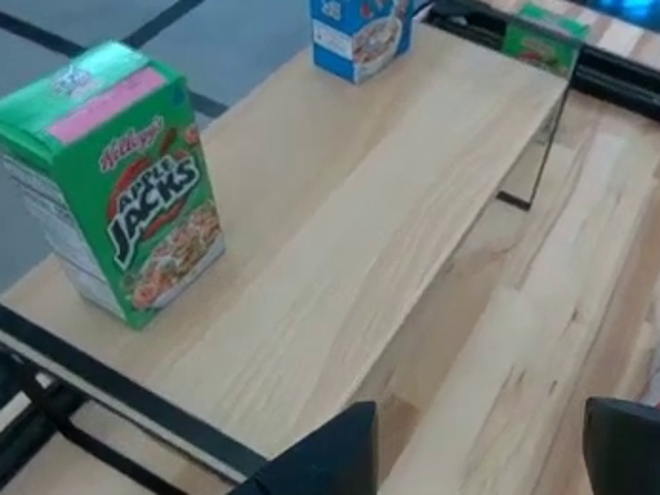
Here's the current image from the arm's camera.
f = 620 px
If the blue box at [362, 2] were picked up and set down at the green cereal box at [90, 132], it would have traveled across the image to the left.
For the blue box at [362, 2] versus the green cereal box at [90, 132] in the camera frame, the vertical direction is up.
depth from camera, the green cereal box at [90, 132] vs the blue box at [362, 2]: closer
